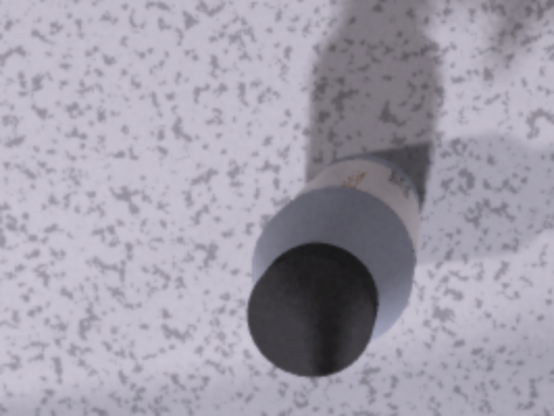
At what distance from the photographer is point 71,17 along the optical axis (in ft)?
1.024

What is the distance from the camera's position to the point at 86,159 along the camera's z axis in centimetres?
32.2

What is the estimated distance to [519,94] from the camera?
0.283 metres

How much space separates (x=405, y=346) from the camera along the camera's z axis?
12.22 inches

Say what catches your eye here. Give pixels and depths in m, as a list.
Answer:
- bottle (334,267): 0.182 m
